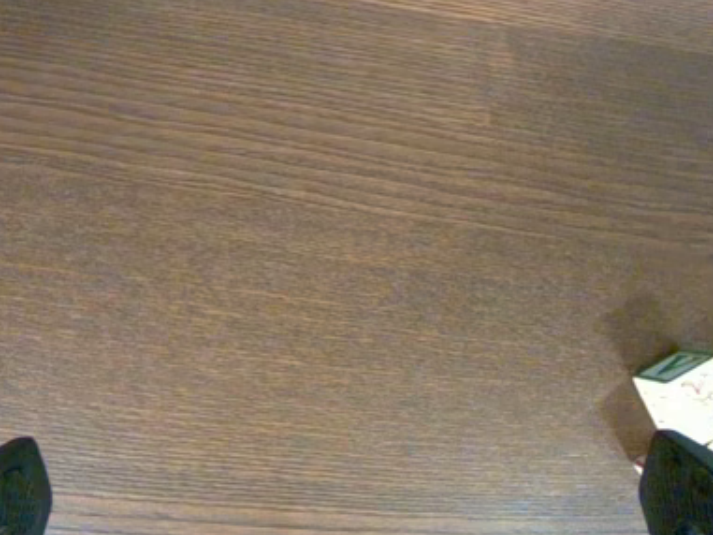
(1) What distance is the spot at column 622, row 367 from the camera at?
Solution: 29.6cm.
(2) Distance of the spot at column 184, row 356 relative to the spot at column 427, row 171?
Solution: 14.5cm.
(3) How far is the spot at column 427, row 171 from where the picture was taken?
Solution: 29.7cm.
